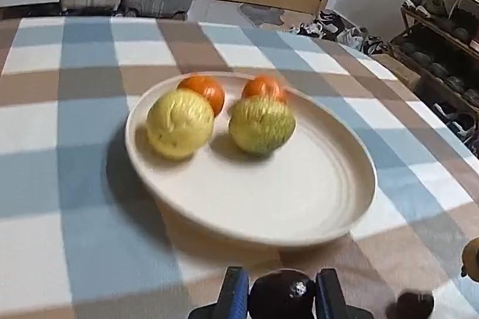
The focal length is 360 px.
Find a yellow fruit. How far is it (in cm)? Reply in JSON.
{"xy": [179, 123], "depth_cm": 23.0}
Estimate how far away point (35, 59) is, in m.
0.301
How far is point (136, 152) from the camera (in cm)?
23.6
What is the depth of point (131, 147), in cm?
22.0
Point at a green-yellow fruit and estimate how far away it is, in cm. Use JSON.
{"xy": [262, 125], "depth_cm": 26.3}
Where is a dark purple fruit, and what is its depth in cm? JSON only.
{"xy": [281, 304], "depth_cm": 11.6}
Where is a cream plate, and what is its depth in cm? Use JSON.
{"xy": [290, 193], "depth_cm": 27.5}
